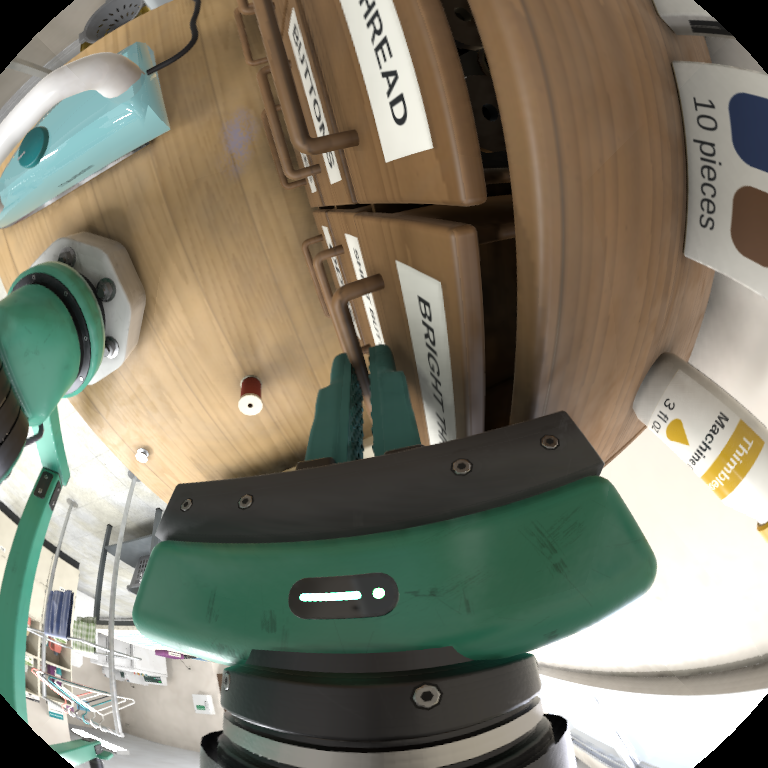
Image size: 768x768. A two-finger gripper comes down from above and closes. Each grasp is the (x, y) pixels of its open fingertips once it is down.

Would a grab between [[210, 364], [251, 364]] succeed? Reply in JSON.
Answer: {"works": false, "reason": "misses"}

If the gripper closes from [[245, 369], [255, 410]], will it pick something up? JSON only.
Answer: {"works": true}

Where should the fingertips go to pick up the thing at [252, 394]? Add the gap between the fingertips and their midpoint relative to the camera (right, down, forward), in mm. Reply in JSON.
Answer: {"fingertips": [[231, 389], [270, 391]], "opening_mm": 51, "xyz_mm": [-167, 8, 348]}

